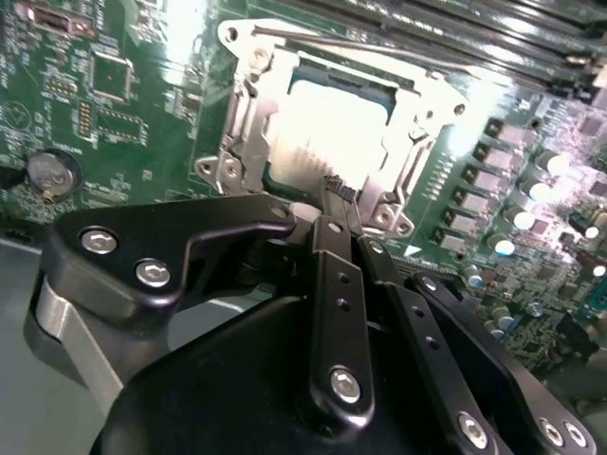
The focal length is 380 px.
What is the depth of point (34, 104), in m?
0.16
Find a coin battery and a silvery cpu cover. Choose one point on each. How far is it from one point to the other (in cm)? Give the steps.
Coin battery: pixel (50, 171), depth ≈ 16.5 cm
Silvery cpu cover: pixel (248, 124), depth ≈ 15.2 cm
Gap in the image plane ≈ 9.2 cm
Depth gap = 16.5 - 15.2 = 1.3 cm
Distance = √(gap in the image plane² + depth gap²) = √(9.2² + 1.3²) = 9.3 cm
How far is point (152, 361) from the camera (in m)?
0.07
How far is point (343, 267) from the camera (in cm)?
10.0
